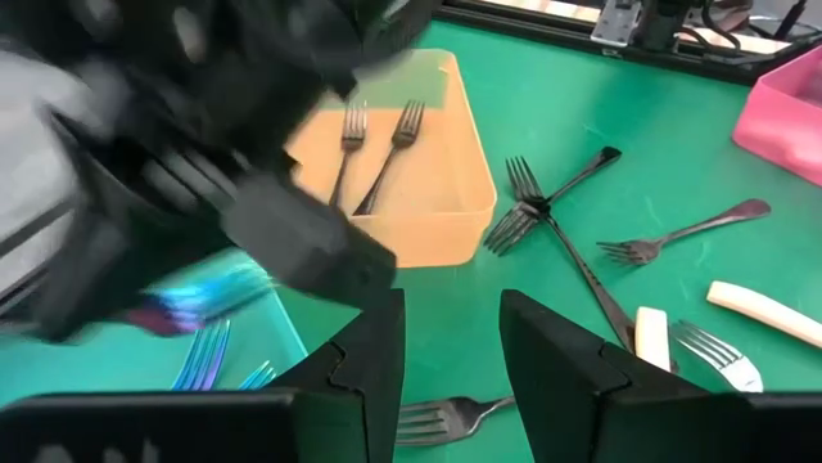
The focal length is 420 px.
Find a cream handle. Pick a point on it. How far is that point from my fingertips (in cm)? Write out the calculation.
Where the fingertips would meet: pixel (453, 308), depth ≈ 11.0 cm
Cream handle: pixel (651, 319), depth ≈ 28.5 cm
Ahead = object depth - fingertip depth = 28.5 - 11.0 = 17.5 cm
Right of the fingertips ≈ 15.3 cm
Down from the fingertips ≈ 3.9 cm
Total distance = √(ahead² + right² + down²) = √(17.5² + 15.3² + 3.9²) = 23.6 cm
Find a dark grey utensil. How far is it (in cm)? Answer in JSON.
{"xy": [637, 251], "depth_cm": 34.6}
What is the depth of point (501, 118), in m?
0.482
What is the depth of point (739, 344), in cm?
29.4
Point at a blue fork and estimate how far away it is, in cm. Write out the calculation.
Location: (207, 353)
Opposite edges: (189, 350), (220, 364)
Apparent size = √((220 - 189)² + (364 - 350)²) = 34 px
Real size ≈ 2.3 cm
Depth = focal length · real size / apparent size = 420 · 2.3 / 34 = 28.4 cm
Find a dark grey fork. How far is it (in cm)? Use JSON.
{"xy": [406, 133], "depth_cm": 44.0}
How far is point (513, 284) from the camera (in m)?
0.325
